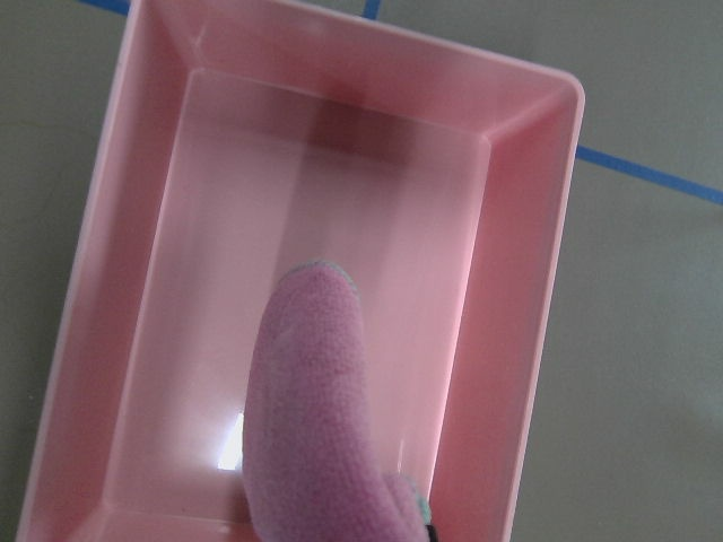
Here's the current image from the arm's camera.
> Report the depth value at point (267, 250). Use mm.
around 364 millimeters
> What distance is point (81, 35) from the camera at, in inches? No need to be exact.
around 14 inches
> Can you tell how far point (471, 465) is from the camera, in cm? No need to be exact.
around 33 centimeters
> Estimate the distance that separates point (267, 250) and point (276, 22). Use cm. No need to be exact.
around 15 centimeters
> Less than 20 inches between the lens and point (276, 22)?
yes
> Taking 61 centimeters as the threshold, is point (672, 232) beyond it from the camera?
no
